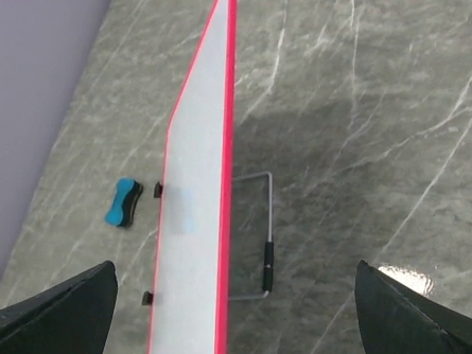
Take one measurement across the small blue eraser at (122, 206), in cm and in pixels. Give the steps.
True size ≈ 7.2 cm
Edges: (116, 226), (132, 179)
Size in the image = √((132 − 116)² + (226 − 179)²) = 50 px
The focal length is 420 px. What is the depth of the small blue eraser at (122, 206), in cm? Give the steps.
Depth = focal length × true size ÷ size in the image = 420 × 7.2 ÷ 50 = 60.5 cm
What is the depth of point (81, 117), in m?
0.777
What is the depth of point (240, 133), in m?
0.550
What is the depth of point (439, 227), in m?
0.383
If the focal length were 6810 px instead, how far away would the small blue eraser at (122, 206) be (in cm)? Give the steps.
Depth = focal length × true size ÷ size in the image = 6810 × 7.2 ÷ 50 = 980.6 cm
